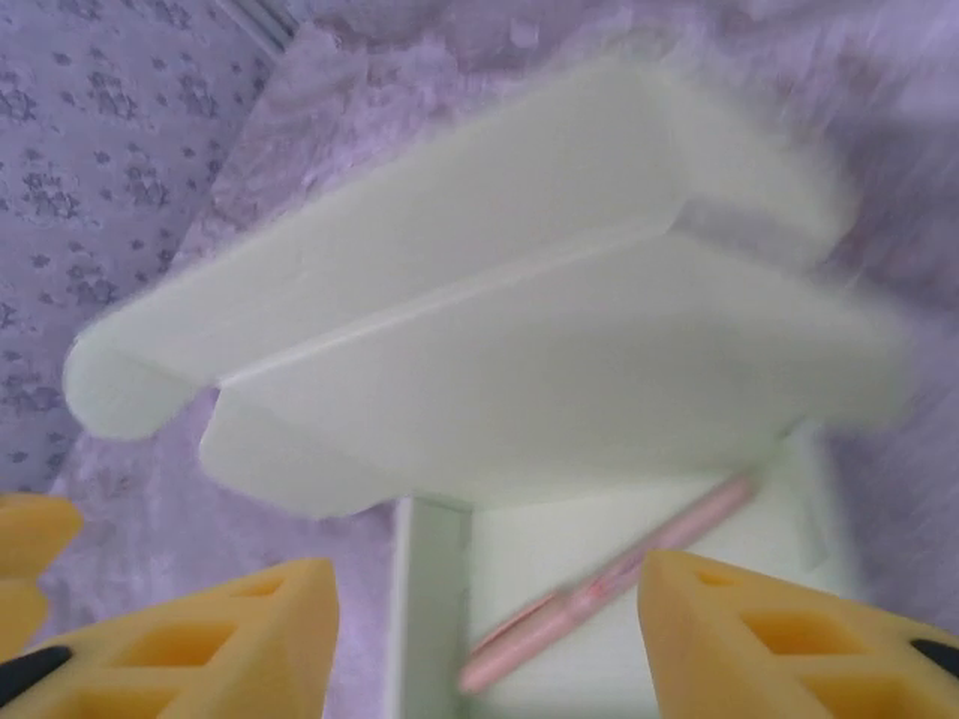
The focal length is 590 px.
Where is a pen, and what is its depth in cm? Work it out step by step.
Pixel: (547, 620)
Opposite edges: (460, 679), (752, 482)
Size in pixels = √((752 - 460)² + (679 - 482)²) = 352 px
True size ≈ 14.0 cm
Distance from the camera = focal length × true size / size in pixels = 590 × 14.0 / 352 = 23.5 cm
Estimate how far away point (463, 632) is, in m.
0.26
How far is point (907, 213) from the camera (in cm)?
22.8
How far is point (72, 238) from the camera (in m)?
0.56
